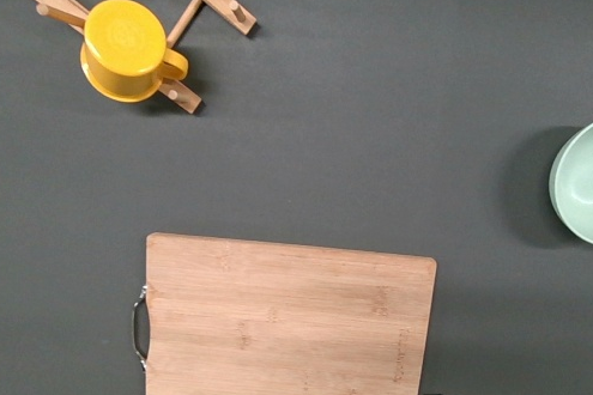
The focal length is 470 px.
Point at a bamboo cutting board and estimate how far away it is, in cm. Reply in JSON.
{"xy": [279, 340], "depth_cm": 54.7}
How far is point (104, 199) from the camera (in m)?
0.531
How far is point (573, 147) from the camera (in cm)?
48.7
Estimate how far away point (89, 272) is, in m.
0.548
